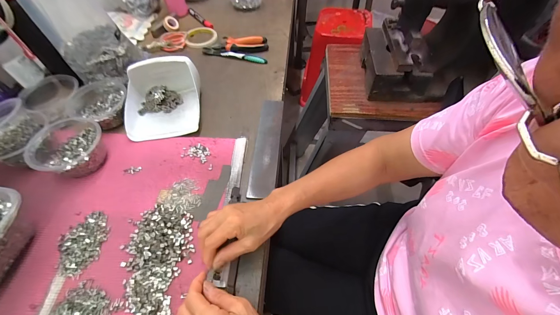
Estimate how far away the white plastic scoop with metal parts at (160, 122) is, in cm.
53.5
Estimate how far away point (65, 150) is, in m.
0.435
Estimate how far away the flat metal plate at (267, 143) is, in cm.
51.0
